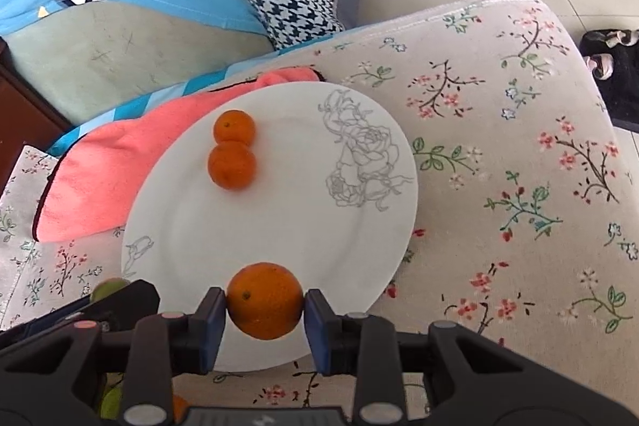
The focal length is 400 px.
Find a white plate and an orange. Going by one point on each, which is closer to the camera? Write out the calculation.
White plate: at (311, 217), depth ≈ 23.6 cm
Orange: at (263, 297), depth ≈ 13.6 cm
Depths: 13.6 < 23.6
Closer: orange
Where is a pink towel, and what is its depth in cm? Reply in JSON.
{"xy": [93, 187], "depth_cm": 33.7}
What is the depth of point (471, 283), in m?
0.18
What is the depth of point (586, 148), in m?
0.17
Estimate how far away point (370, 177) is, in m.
0.22
